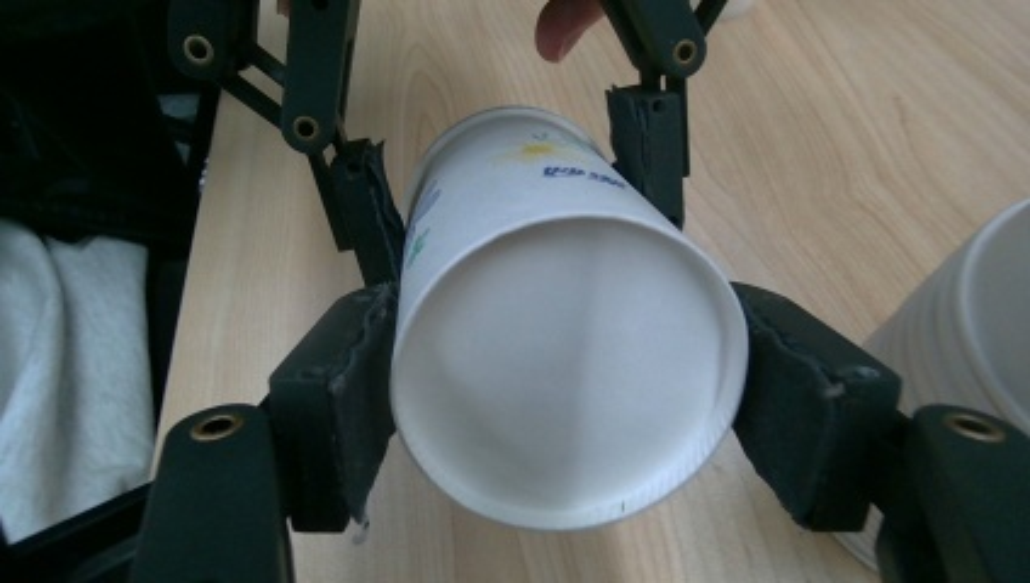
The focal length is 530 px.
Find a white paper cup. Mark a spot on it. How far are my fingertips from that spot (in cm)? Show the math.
Where the fingertips would meet: at (555, 321), depth ≈ 11.2 cm
White paper cup: at (569, 353), depth ≈ 7.4 cm
Forward = object depth - fingertip depth = 7.4 - 11.2 = -3.8 cm
Right of the fingertips ≈ -0.1 cm
Down from the fingertips ≈ 0.2 cm
Straight-line distance = sqrt(forward^2 + right^2 + down^2) = sqrt((-3.8)^2 + (-0.1)^2 + 0.2^2) = 3.8 cm
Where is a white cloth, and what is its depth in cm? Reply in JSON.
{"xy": [76, 406], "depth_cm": 22.4}
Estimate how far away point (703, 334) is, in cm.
7.4
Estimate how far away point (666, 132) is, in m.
0.121
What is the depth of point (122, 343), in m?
0.249
